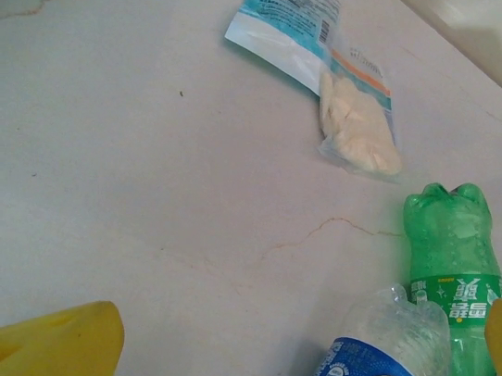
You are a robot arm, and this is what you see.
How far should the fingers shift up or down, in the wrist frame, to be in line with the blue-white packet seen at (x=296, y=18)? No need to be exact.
7 cm up
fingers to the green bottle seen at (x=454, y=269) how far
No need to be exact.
18 cm
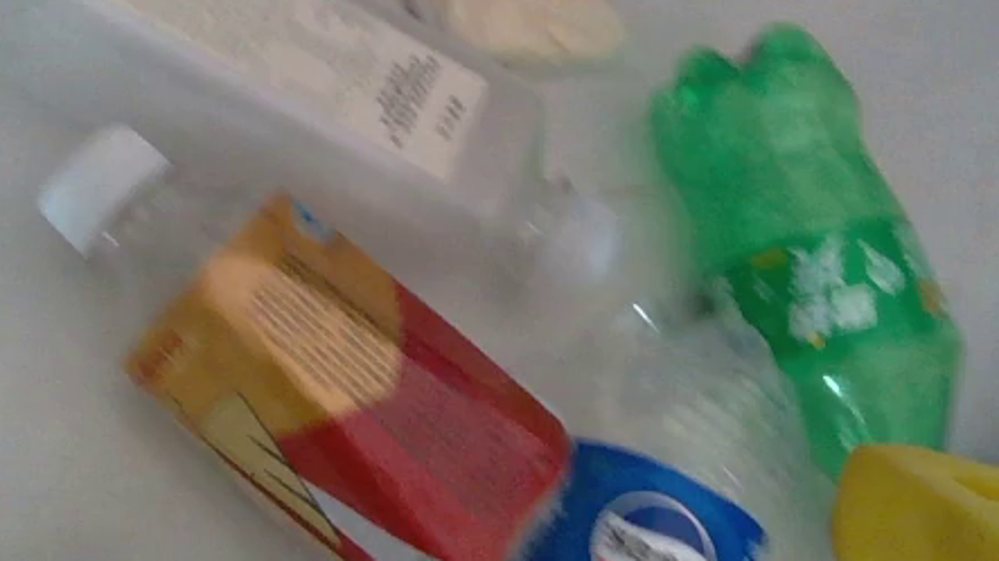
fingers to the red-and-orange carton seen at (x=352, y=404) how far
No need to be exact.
9 cm
